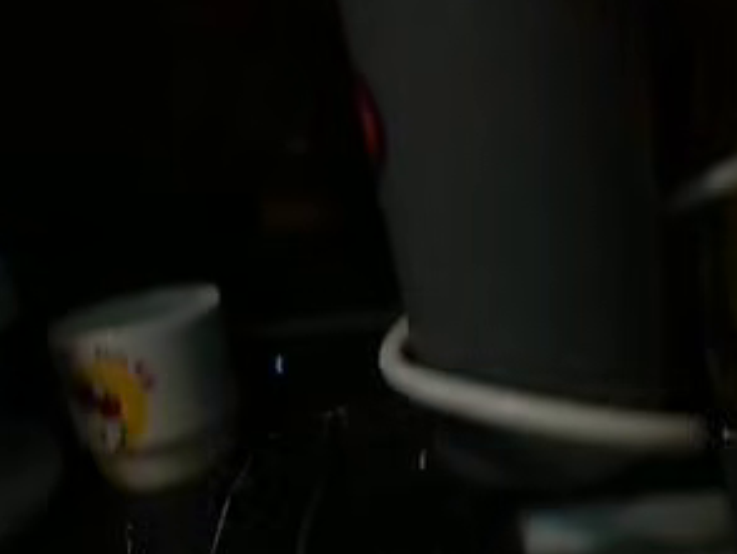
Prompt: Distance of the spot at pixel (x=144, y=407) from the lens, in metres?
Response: 0.451 metres

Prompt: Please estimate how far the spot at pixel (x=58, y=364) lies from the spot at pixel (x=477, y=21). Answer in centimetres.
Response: 24.2 centimetres

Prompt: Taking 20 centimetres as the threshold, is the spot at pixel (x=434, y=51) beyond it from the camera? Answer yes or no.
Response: Yes

